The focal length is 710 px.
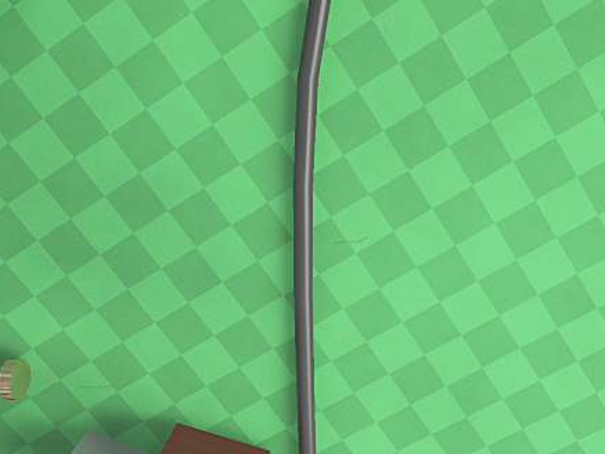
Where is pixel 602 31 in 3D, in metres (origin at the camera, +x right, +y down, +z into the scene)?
(0.075, -0.049, 0.171)

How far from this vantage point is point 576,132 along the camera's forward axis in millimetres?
179

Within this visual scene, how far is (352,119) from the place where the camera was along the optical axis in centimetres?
18.8

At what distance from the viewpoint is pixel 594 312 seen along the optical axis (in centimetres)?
19.4

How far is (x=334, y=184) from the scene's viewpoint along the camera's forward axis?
7.64 inches

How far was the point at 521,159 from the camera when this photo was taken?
0.184 metres

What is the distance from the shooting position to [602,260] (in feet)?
0.620

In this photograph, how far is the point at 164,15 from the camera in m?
0.187

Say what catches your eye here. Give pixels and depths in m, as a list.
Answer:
- bolt (6, 379): 0.216 m

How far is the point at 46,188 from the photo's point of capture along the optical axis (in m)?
0.207
